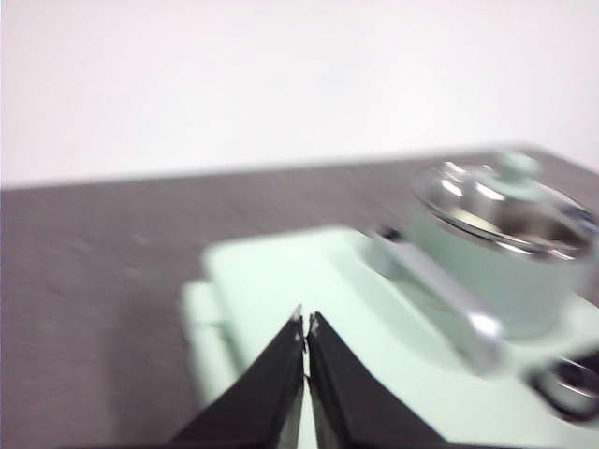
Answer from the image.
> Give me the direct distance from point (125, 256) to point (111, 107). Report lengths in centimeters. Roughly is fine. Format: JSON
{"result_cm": 25}
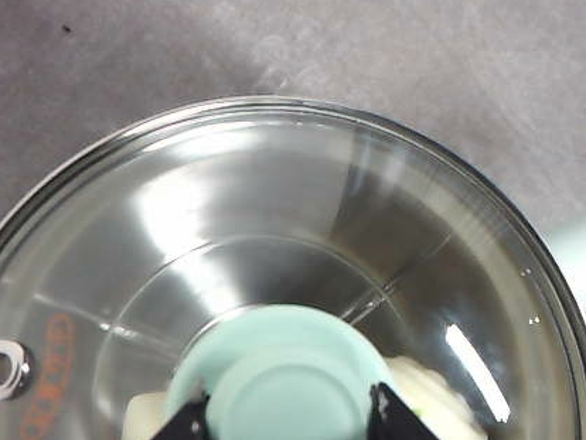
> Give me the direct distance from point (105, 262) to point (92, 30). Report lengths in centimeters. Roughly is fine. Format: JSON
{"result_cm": 20}
